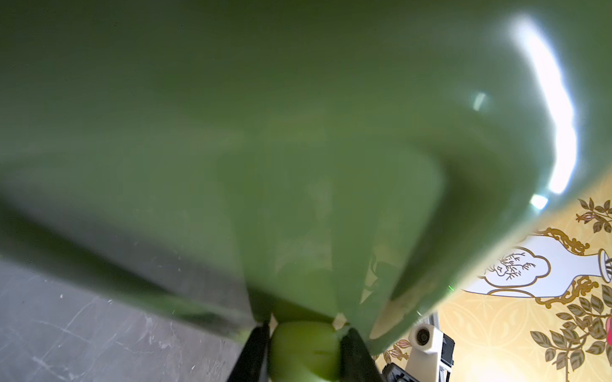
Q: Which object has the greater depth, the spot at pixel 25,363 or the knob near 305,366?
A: The spot at pixel 25,363
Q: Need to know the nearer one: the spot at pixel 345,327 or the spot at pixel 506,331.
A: The spot at pixel 345,327
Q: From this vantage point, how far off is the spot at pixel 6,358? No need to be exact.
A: 17 centimetres
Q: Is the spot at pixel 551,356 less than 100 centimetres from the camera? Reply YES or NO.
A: YES
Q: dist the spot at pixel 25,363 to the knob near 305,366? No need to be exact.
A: 21 centimetres
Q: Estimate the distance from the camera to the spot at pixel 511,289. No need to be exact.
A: 64 centimetres
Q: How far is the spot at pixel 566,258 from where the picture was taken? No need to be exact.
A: 64 centimetres
